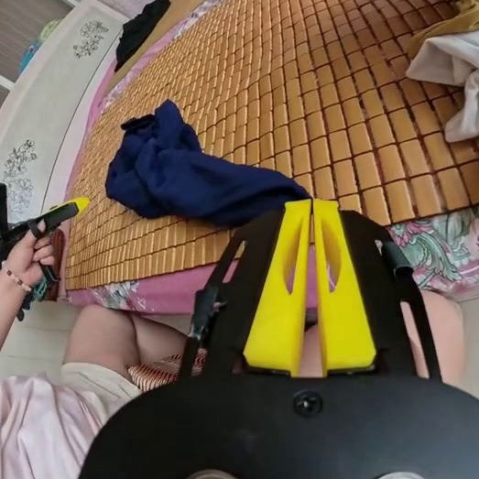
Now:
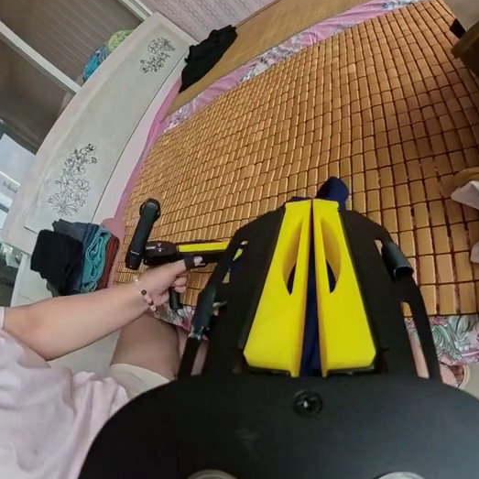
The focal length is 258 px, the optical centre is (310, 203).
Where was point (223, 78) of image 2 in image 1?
[155, 43]
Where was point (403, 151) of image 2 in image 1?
[342, 47]
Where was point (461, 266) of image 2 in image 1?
[435, 150]
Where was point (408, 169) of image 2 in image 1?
[351, 62]
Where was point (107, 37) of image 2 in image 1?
[40, 30]
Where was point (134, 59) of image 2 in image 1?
[66, 46]
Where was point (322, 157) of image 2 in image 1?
[253, 77]
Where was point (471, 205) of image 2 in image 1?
[433, 80]
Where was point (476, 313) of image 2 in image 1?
[470, 207]
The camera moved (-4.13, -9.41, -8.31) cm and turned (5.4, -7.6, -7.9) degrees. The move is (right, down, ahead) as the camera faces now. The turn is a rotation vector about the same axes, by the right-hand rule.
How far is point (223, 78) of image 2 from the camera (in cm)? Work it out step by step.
Match in image 1: (155, 43)
Lens distortion: too large to triangulate
Depth ≈ 114.2 cm
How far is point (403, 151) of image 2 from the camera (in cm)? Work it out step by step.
Match in image 1: (342, 47)
Lens distortion: too large to triangulate
Depth ≈ 42.9 cm
